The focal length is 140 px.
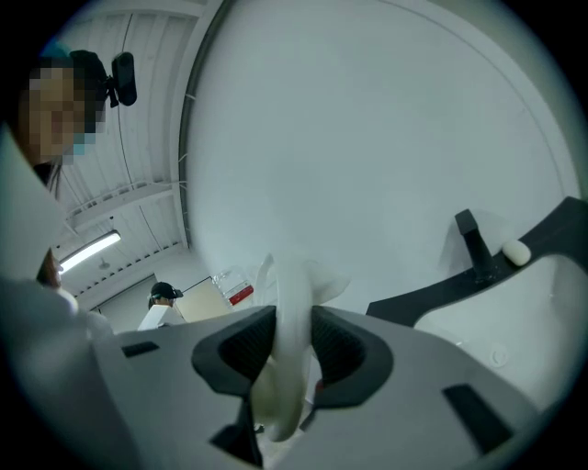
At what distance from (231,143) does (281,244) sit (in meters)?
0.62

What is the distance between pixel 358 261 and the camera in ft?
1.47

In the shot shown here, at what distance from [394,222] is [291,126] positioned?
454 millimetres

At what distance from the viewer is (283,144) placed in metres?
0.46

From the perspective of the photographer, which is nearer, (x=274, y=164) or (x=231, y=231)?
(x=274, y=164)

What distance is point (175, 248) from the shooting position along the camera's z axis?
2.46 m

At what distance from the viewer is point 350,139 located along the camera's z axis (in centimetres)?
32.5

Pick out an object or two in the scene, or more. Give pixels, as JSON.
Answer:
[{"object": "tap", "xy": [474, 243]}]

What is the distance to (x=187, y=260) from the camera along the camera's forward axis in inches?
97.93

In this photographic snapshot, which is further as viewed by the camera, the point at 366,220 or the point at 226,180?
the point at 226,180

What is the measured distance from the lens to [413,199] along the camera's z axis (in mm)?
284

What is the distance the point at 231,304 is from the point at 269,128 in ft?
3.22

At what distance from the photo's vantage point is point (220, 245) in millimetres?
1282

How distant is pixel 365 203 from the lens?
37.1 centimetres

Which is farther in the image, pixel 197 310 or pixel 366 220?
pixel 197 310

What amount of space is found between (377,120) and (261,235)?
0.70 m

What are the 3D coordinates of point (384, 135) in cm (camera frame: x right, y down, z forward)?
(22.7, -24.9, 27.0)

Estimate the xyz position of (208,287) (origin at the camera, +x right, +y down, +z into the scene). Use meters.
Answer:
(-1.657, 1.032, 2.316)
